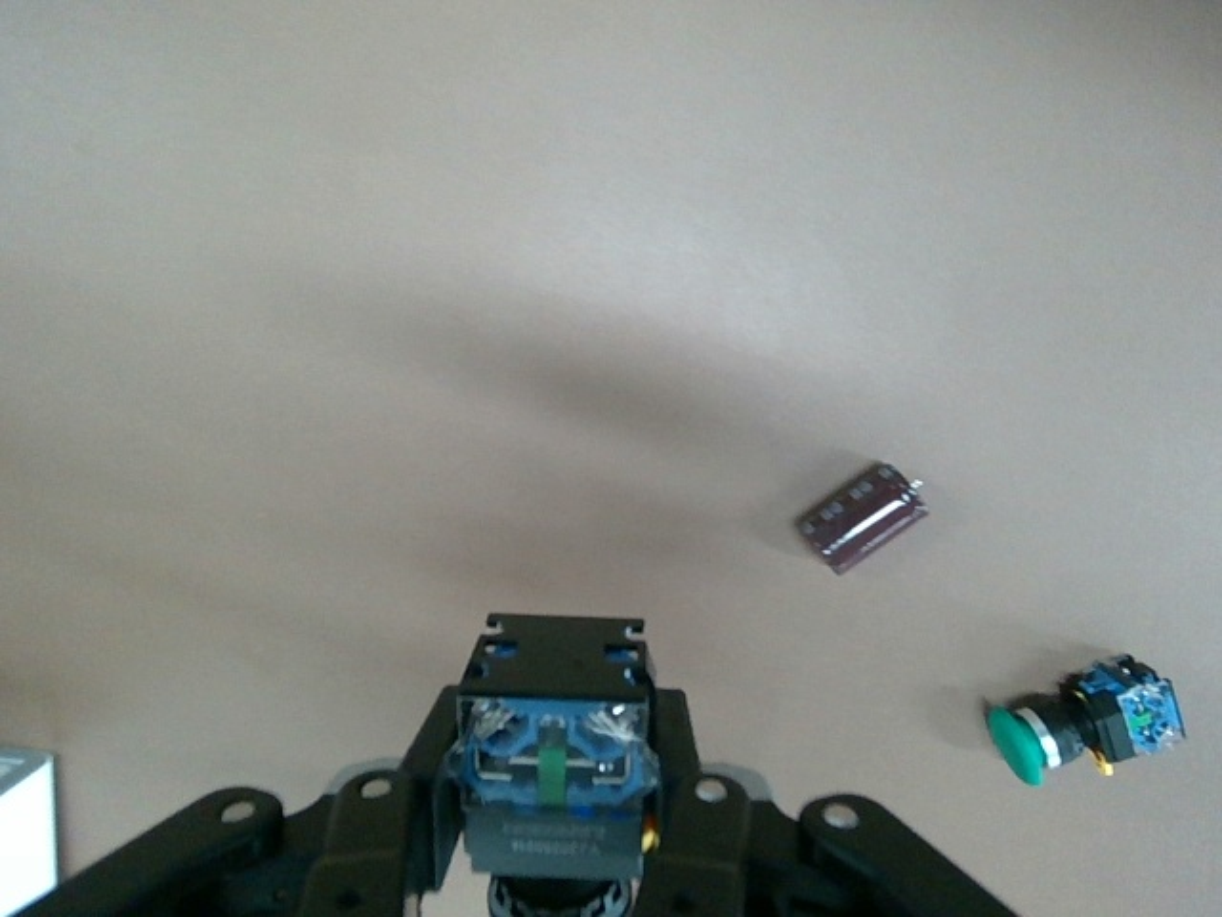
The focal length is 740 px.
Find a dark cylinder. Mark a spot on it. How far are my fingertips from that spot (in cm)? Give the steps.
Where the fingertips would meet: at (567, 730), depth: about 16.4 cm
Dark cylinder: at (863, 518), depth: about 33.6 cm
Forward = object depth - fingertip depth = 33.6 - 16.4 = 17.2 cm
Right of the fingertips: about 12.4 cm
Down from the fingertips: about -3.4 cm
Distance = sqrt(forward^2 + right^2 + down^2) = sqrt(17.2^2 + 12.4^2 + (-3.4)^2) = 21.5 cm
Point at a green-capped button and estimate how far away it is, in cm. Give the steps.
Pixel: (1085, 719)
Opposite edges: (1003, 756), (1173, 691)
Size in pixels = sqrt((1173 - 1003)^2 + (756 - 691)^2) = 182 px
Real size: about 8.2 cm
Distance from the camera = focal length * real size / size in pixels = 740 * 8.2 / 182 = 33.3 cm
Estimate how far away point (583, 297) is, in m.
0.35
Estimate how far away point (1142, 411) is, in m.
0.34
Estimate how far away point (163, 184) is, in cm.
34.5
